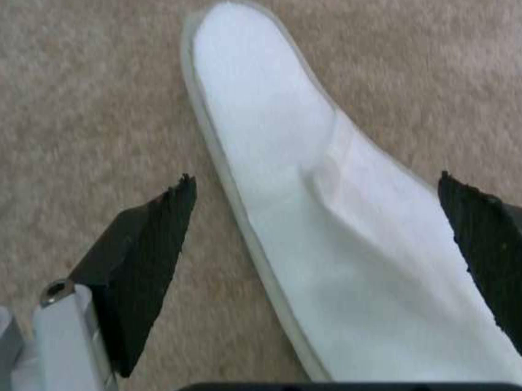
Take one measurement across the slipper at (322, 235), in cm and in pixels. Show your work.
Real size ≈ 10.4 cm
Edge pixels: (259, 275), (416, 177)
Size in the image = √((416 - 259)² + (275 - 177)²) = 185 px
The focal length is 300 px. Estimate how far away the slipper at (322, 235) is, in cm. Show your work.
Depth = focal length · real size / size in the image = 300 · 10.4 / 185 = 16.9 cm
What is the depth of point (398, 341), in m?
0.14
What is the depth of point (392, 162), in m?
0.19
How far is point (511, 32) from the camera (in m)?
0.27
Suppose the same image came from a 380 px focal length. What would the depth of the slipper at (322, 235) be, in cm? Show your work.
Depth = focal length · real size / size in the image = 380 · 10.4 / 185 = 21.4 cm
